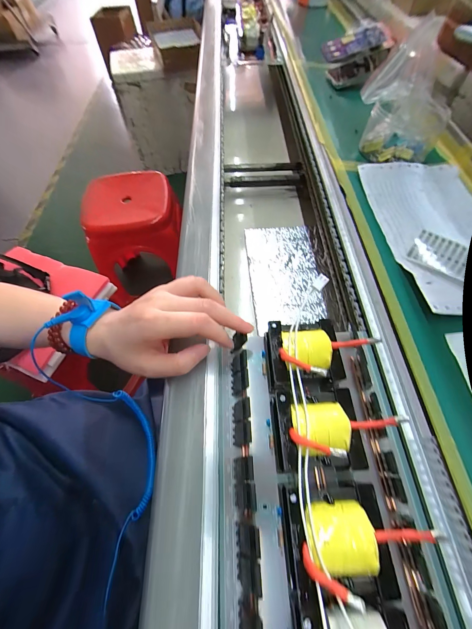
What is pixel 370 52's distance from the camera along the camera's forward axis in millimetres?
543

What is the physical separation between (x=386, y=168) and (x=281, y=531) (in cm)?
43.2

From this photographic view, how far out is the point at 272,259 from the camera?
0.43 metres

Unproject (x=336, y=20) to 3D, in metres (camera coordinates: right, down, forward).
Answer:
(0.321, -0.939, 0.844)

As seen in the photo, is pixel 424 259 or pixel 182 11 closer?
pixel 424 259

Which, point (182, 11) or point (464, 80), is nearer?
point (464, 80)

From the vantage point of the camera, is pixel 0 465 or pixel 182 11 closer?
pixel 0 465

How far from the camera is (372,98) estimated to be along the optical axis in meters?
0.37

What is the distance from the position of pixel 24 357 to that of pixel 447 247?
71.8cm

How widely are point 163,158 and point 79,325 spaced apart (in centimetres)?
162.0

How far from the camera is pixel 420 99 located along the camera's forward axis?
1.196 ft

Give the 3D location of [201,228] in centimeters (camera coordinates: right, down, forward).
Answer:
(-4.2, -10.3, 31.8)

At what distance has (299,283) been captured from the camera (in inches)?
16.20

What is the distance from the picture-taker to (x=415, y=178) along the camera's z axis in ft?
1.18

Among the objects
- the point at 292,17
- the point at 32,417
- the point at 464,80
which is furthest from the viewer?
the point at 292,17

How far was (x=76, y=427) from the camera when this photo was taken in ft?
1.09

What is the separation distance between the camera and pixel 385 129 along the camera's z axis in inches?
15.60

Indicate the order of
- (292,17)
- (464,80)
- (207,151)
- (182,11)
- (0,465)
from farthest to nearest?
(182,11)
(292,17)
(464,80)
(207,151)
(0,465)

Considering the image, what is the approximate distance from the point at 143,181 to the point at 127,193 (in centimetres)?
6.5

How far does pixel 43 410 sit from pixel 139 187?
72.5 centimetres

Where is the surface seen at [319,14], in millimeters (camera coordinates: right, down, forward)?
(266, -956, 843)

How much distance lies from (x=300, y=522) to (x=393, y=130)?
49.6cm

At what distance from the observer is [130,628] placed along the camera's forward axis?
0.24 meters
